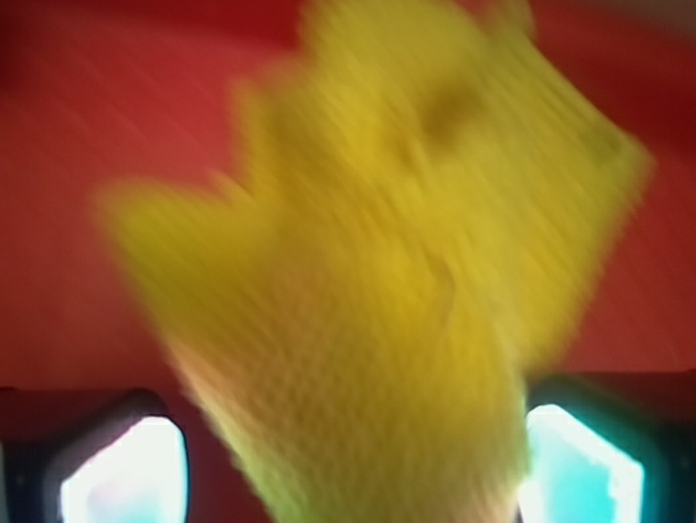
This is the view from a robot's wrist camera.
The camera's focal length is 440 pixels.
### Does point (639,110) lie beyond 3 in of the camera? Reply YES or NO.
YES

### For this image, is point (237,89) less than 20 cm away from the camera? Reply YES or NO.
YES

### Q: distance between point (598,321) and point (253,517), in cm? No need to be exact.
Looks like 9 cm.

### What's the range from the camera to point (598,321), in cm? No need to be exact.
Roughly 11 cm from the viewpoint.

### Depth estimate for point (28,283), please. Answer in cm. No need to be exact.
Somewhere near 9 cm.

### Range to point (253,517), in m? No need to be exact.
It's about 0.09 m away.

